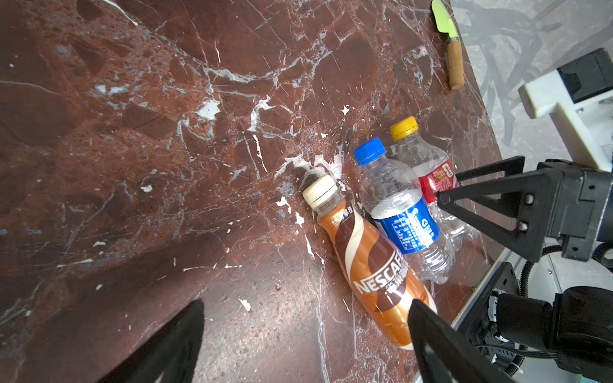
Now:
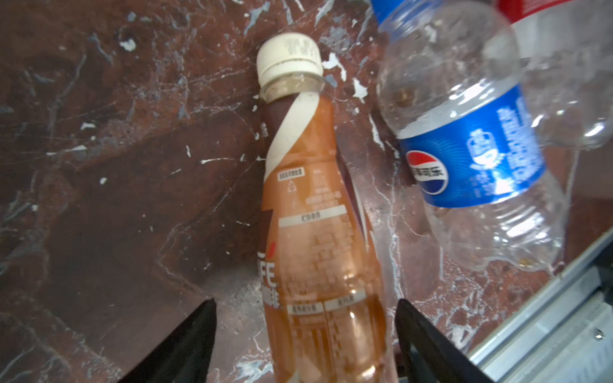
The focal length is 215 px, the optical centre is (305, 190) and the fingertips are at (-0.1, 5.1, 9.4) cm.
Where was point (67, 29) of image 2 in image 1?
[105, 177]
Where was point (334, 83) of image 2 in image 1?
[283, 214]
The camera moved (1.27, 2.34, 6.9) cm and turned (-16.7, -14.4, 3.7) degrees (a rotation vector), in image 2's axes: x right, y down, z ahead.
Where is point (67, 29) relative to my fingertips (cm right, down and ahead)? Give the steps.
Same point in image 1: (105, 177)
Lens distortion: small
Corrected for the turn = (105, 177) rotated by (16.7, 14.4, -3.7) degrees = (179, 129)
Shift in x = 179 - 67 = 112 px
Pixels from centre = 179 - 305 = -126 px
Depth = (focal length · move right - pixels from centre · move ahead) / shift = (215 · 1.27 - (-126) · 6.9) / 112 = (273.05 - (-869.4)) / 112 = 1142.45 / 112 = 10.2 cm
Right of the camera ≈ -11.3 cm
Down from the camera ≈ -7.2 cm
From the fingertips = (right, down, depth) - fingertips = (-11.3, -7.2, 10.2) - (-0.1, 5.1, 9.4) = (-11.2, -12.3, 0.8) cm
Would the fingertips close on that exact spot? no
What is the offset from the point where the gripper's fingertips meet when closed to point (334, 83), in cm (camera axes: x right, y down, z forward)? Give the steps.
Same point in image 1: (283, 214)
Lens distortion: small, but non-square pixels can throw off triangulation
Depth by eye ≈ 13.4 cm
Right of the camera ≈ 1.8 cm
Down from the camera ≈ -6.3 cm
From the fingertips = (right, down, depth) - fingertips = (1.8, -6.3, 13.4) - (-0.1, 5.1, 9.4) = (1.9, -11.4, 4.0) cm
Would the fingertips close on that exact spot? no
